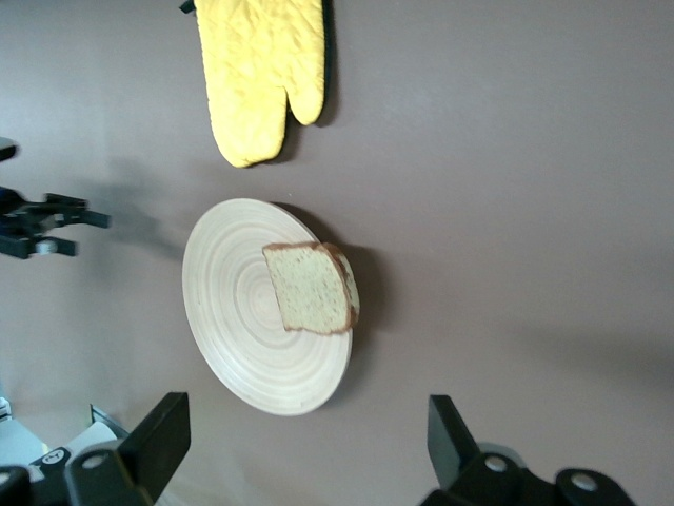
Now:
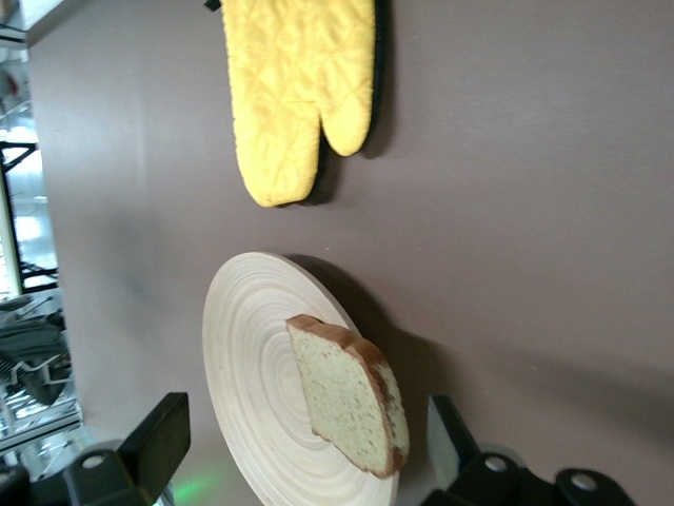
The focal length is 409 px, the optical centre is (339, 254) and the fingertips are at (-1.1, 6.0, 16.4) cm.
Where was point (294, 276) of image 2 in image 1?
[268, 212]
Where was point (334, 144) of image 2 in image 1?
[298, 117]
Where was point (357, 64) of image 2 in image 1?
[314, 63]
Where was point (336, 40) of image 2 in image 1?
[298, 46]
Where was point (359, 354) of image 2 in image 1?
[326, 249]
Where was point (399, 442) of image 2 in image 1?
[354, 302]
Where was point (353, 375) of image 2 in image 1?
[321, 265]
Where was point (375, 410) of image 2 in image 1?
[338, 284]
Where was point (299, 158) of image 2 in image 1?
[271, 127]
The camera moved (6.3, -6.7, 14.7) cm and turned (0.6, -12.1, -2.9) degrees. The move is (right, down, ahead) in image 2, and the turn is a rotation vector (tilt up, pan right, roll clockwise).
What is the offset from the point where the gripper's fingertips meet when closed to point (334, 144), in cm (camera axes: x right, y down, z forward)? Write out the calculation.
Match in image 1: (298, 117)
Lens distortion: small
Corrected for the turn = (298, 117) rotated by (-0.6, 12.1, 2.9) degrees = (392, 122)
Disparity in x = 392 − 334 = 58 px
Pixels from centre = 392 − 339 = 53 px
Depth = (focal length × move right − pixels from centre × move ahead) / disparity = (409 × 6.3 − 53 × 14.7) / 58 = (2576.7 − 779.1) / 58 = 1797.6 / 58 = 31.0 cm
Right of the camera = (x − centre x) × depth / focal length = (334 − 339) × 31.0 / 409 = -0.4 cm
Down from the camera = (y − centre y) × depth / focal length = (144 − 254) × 31.0 / 409 = -8.3 cm
Offset = (right, down, depth) − fingertips = (-0.4, -8.3, 31.0) − (-1.1, 6.0, 16.4) = (0.7, -14.3, 14.6) cm
Would closing now pinch that exact spot? no
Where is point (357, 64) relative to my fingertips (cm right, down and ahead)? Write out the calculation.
Match in image 1: (314, 63)
Lens distortion: small
Corrected for the turn = (314, 63) rotated by (-0.6, 12.1, 2.9) degrees = (410, 67)
Disparity in x = 410 − 357 = 53 px
Pixels from centre = 410 − 339 = 71 px
Depth = (focal length × move right − pixels from centre × move ahead) / disparity = (409 × 6.3 − 71 × 14.7) / 53 = (2576.7 − 1043.7) / 53 = 1533 / 53 = 28.9 cm
Right of the camera = (x − centre x) × depth / focal length = (357 − 339) × 28.9 / 409 = 1.3 cm
Down from the camera = (y − centre y) × depth / focal length = (64 − 254) × 28.9 / 409 = -13.4 cm
Offset = (right, down, depth) − fingertips = (1.3, -13.4, 28.9) − (-1.1, 6.0, 16.4) = (2.4, -19.4, 12.5) cm
Would closing now pinch that exact spot? no
